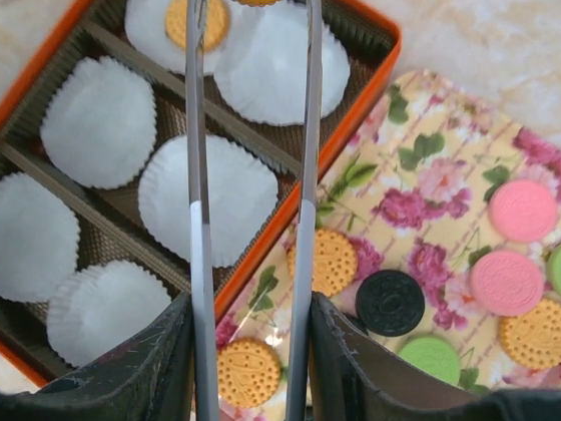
If you cut the photo in half but wanted to keep the floral tray at [439, 148], which half would you keep, right or left?

right

Suppose a pointer is wrongly resting on the black cookie at [389, 300] instead of the pink cookie at [506, 279]. To fix it, should it slide left or right in the picture?

right

To retreat from the black cookie at [389, 300], should a gripper at the image's centre head left or right in the picture?

left

